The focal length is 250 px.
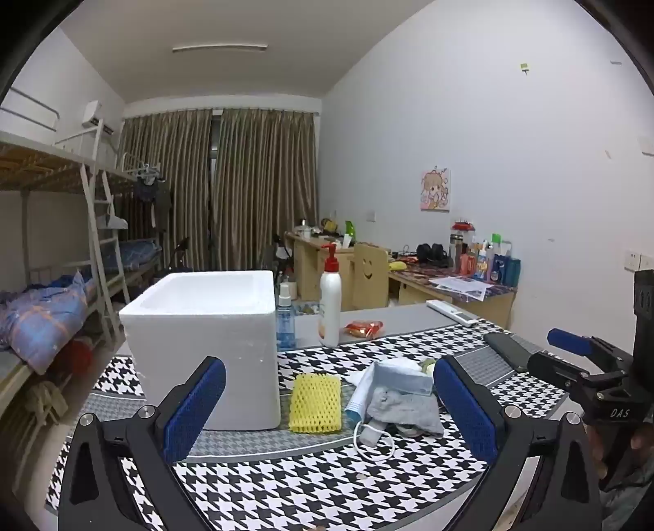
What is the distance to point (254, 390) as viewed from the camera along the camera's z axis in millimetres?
248

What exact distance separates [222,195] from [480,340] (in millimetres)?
3780

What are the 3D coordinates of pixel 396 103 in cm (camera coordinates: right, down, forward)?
(61.6, -166.3, 182.7)

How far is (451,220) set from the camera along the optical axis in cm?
150.5

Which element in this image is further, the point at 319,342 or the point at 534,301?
the point at 534,301

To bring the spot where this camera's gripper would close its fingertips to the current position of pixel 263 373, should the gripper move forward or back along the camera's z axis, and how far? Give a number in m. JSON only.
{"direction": "forward", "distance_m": 0.114}

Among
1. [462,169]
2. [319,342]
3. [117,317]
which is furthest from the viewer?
[117,317]

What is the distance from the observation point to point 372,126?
2.253m

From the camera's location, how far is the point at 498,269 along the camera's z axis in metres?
1.128

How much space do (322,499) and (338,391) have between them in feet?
0.565

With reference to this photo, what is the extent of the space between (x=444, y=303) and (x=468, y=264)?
27.21 inches

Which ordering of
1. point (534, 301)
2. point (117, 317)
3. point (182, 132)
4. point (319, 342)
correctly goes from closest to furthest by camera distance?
point (319, 342), point (534, 301), point (117, 317), point (182, 132)

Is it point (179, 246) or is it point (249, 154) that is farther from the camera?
point (249, 154)

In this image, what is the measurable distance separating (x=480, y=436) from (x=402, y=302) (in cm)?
118.2

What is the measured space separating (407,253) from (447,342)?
4.278 feet

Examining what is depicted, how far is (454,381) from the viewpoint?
0.088 meters

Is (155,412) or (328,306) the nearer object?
(155,412)

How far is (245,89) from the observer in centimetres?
297.5

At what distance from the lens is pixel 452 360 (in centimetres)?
9.8

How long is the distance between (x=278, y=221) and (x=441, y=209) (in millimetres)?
2786

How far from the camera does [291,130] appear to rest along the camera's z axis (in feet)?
11.463

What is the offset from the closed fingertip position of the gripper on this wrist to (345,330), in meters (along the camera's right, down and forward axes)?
(0.036, 0.069, 0.426)

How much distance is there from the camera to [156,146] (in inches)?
108.05

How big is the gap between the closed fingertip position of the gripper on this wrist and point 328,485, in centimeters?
18.3

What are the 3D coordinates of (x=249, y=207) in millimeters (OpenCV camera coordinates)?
(-1227, -1176, 3594)

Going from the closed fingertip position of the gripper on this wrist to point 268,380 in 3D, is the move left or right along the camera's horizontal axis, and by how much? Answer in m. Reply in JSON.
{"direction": "left", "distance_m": 0.065}

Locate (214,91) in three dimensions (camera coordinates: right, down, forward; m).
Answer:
(-1.829, -3.081, 2.822)
